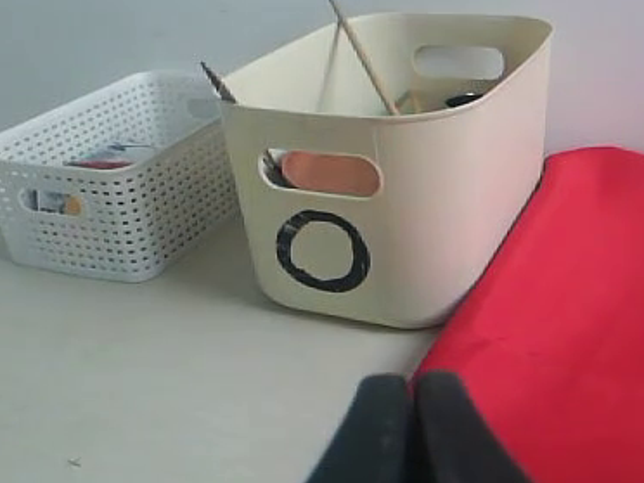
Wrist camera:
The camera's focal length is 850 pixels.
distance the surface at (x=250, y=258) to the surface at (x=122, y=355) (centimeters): 13.0
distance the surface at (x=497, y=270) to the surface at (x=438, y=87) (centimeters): 21.1
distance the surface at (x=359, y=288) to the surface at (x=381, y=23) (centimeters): 25.3
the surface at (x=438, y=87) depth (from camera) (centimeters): 67.4
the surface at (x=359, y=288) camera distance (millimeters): 512
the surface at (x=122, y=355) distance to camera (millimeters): 533
